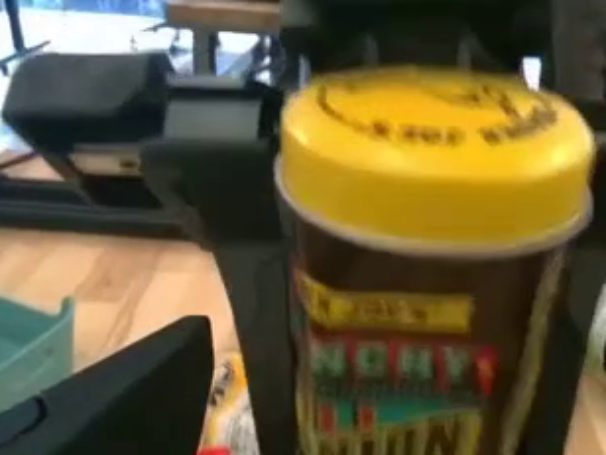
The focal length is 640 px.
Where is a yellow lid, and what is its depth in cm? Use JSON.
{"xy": [433, 156], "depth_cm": 8.3}
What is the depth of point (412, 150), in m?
0.083
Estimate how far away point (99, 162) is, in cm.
15.4
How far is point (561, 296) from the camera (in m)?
0.130
